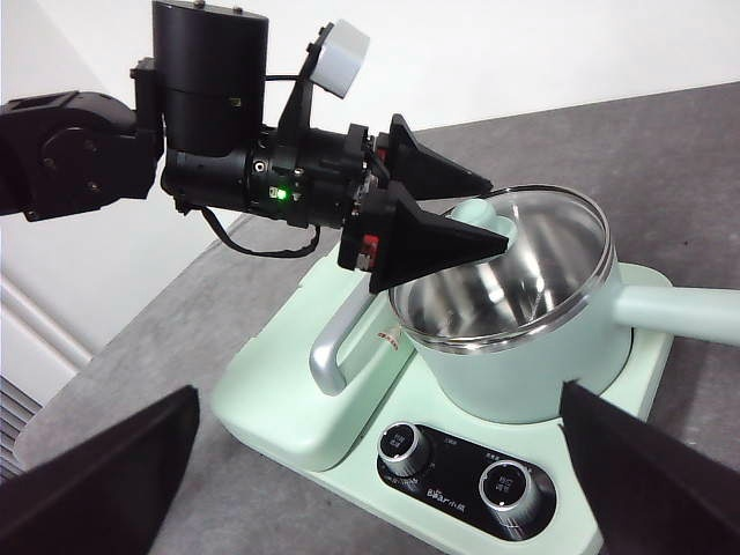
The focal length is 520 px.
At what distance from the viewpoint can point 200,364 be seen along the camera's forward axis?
711 mm

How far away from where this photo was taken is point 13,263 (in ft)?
4.399

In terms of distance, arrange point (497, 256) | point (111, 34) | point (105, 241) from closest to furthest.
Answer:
point (497, 256), point (111, 34), point (105, 241)

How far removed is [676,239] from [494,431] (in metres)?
0.273

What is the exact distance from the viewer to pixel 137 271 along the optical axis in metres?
1.552

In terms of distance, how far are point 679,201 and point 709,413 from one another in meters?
0.244

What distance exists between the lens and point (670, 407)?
380mm

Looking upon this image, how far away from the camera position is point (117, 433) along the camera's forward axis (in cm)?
9.7

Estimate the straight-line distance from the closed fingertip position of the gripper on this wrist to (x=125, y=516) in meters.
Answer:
0.057

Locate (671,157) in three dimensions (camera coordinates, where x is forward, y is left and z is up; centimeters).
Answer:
(57.9, -32.2, 13.1)

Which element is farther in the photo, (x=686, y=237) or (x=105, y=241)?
(x=105, y=241)

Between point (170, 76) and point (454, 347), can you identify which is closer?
point (170, 76)

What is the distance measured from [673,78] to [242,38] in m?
0.609

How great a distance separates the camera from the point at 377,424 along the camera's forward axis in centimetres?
42.0

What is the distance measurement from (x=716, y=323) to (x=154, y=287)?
5.153 ft

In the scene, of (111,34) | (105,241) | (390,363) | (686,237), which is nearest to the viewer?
(390,363)

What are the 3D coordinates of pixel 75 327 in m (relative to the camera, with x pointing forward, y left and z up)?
(1.467, 0.850, -0.145)

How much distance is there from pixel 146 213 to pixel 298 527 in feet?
4.312

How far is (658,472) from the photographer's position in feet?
0.278

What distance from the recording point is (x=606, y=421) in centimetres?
10.0

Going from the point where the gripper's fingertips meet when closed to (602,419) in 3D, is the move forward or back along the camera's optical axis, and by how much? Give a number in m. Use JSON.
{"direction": "back", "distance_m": 0.022}

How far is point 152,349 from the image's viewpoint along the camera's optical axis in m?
0.802

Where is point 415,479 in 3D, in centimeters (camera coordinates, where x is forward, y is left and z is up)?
(36.6, -2.5, -14.2)

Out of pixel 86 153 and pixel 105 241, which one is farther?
pixel 105 241

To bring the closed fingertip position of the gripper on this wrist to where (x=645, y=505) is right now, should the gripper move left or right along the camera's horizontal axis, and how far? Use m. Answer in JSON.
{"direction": "right", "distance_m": 0.044}

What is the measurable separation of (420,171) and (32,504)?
12.74 inches

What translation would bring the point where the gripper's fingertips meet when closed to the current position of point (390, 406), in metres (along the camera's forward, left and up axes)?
(0.306, -0.008, -0.078)
